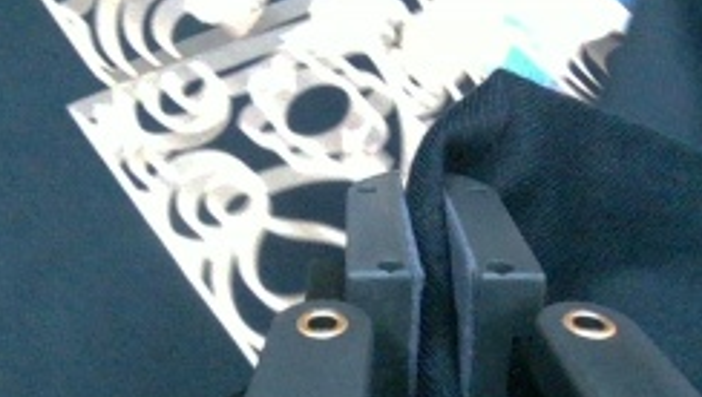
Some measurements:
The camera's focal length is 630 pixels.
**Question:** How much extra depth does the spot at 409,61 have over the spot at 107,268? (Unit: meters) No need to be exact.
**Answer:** ~0.03 meters

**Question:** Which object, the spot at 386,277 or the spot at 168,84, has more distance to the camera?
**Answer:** the spot at 168,84

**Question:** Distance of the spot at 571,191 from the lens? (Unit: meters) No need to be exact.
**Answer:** ~0.14 meters

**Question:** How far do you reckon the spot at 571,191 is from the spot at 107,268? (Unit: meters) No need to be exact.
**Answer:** ~0.11 meters

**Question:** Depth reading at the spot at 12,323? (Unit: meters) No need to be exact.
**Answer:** ~0.14 meters

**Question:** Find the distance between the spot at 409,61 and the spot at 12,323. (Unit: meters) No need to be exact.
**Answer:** ~0.12 meters

